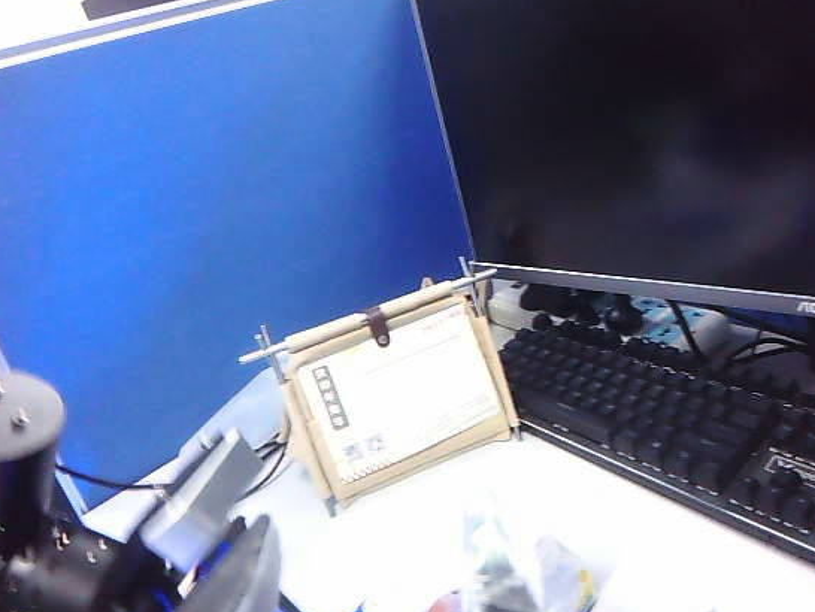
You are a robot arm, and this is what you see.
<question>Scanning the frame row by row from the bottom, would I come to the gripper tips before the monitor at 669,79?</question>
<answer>yes</answer>
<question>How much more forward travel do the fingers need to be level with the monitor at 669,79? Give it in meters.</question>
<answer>0.406 m</answer>
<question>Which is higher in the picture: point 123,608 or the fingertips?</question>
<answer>the fingertips</answer>
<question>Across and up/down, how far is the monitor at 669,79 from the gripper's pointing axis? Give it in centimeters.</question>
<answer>16.3 cm to the right, then 5.9 cm down</answer>
